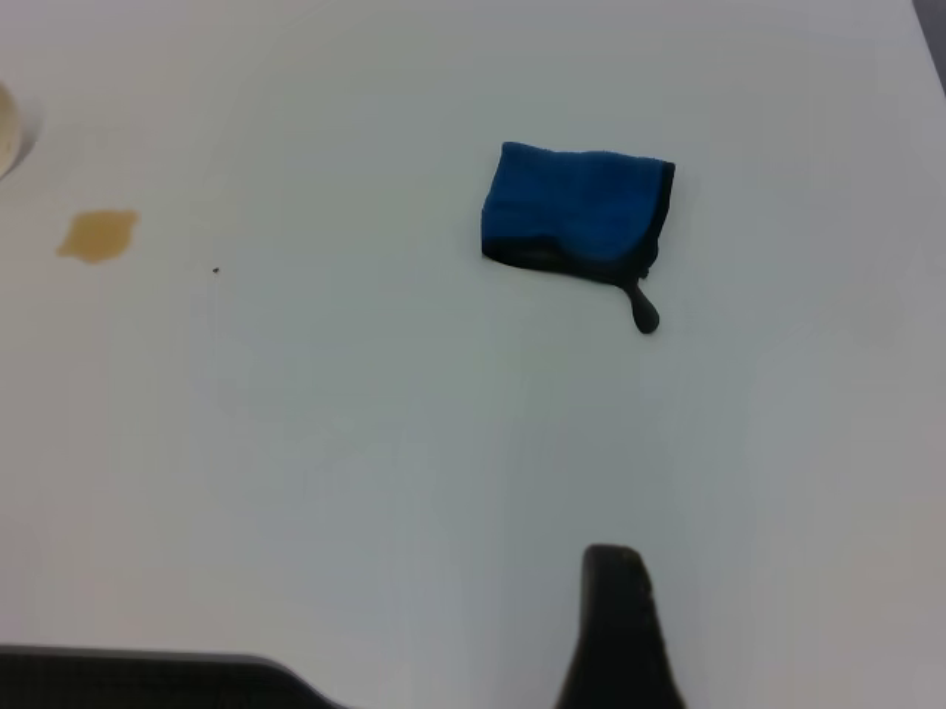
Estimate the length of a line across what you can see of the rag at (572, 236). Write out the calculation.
Real span ≈ 11.5 cm
Endpoints: (480, 227), (656, 245)
Span in the image = √((656 − 480)² + (245 − 227)²) = 177 px
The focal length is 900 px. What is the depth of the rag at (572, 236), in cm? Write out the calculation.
Distance from the camera = focal length × real span ÷ span in the image = 900 × 11.5 ÷ 177 = 58.5 cm
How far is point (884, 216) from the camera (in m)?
0.617
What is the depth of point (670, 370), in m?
0.552
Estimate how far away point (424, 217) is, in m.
0.615
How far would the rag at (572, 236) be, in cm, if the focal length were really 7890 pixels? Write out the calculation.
Distance from the camera = focal length × real span ÷ span in the image = 7890 × 11.5 ÷ 177 = 512.6 cm
